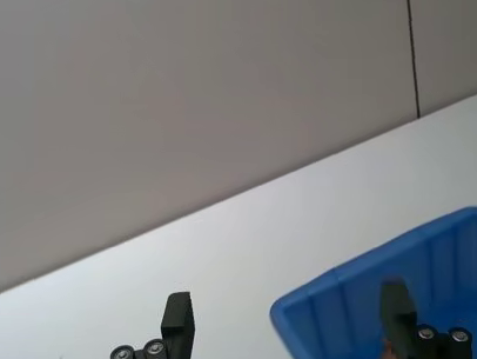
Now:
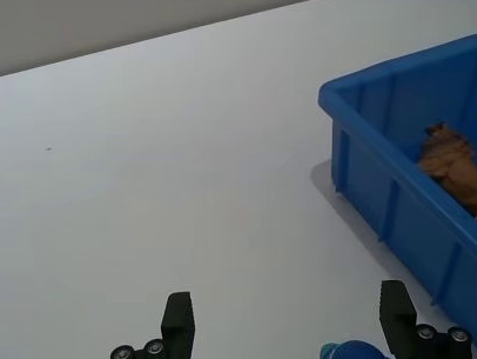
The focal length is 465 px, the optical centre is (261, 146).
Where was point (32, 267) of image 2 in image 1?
out of view
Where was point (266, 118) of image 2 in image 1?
[250, 311]
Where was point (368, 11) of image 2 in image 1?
[354, 174]
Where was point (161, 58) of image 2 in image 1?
[164, 250]
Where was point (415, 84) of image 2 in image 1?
[365, 285]
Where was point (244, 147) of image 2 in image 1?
[228, 347]
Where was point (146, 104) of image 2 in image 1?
[146, 304]
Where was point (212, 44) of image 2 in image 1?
[209, 229]
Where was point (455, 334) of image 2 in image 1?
on the gripper
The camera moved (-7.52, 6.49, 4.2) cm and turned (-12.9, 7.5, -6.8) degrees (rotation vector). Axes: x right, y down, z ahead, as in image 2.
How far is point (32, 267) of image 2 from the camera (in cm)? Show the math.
In image 1: out of view, so can't triangulate
Depth ≈ 26.1 cm
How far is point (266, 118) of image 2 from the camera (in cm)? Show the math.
In image 1: (250, 311)
Lens distortion: small
Corrected for the turn = (250, 311) rotated by (12.9, -7.5, 6.8) degrees = (178, 196)
Parallax in x = 178 - 266 = -88 px
Pixels from centre = 178 - 261 = -83 px
Depth = (focal length · move right - pixels from centre · move ahead) / parallax = (465 · (-7.52) - (-83) · 4.2) / (-88) = (-3496.8 - (-348.6)) / (-88) = -3148.2 / (-88) = 35.8 cm
